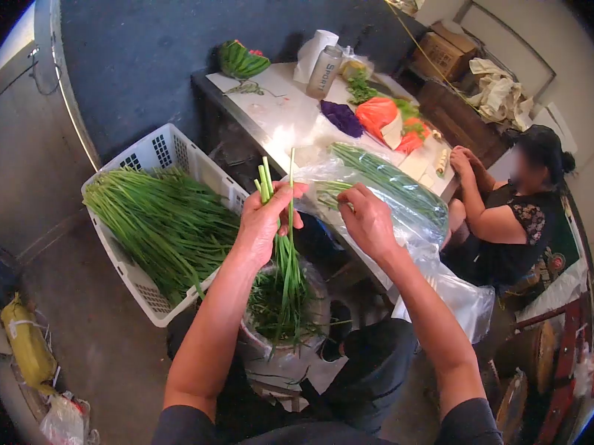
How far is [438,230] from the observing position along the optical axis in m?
0.501

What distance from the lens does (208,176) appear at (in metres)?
0.571

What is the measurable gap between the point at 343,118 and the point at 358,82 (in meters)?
0.312

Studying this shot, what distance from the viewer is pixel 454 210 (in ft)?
2.250

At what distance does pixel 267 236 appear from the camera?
0.298 meters

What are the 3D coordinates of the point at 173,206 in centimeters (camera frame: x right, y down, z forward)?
(-31.2, -4.2, 51.6)

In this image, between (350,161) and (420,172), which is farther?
(420,172)

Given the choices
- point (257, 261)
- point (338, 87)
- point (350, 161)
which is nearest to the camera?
point (257, 261)

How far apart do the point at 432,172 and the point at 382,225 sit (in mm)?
505

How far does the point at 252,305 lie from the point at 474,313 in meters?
0.774

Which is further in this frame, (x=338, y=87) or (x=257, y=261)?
(x=338, y=87)

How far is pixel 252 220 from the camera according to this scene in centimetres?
29.3

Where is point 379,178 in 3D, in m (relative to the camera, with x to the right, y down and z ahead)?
(0.198, -0.107, 0.516)

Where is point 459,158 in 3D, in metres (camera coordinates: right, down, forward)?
(0.633, -0.255, 0.697)

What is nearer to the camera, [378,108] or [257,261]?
[257,261]

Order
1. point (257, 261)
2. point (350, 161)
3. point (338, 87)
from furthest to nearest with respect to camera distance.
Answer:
point (338, 87), point (350, 161), point (257, 261)

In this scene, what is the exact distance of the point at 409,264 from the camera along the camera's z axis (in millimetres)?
315

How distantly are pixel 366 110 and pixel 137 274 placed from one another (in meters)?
0.802

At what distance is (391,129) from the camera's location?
63.7cm

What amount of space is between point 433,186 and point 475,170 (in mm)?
365

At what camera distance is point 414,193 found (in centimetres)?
51.9

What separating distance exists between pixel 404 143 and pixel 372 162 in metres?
0.256

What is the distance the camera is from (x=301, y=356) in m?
0.719
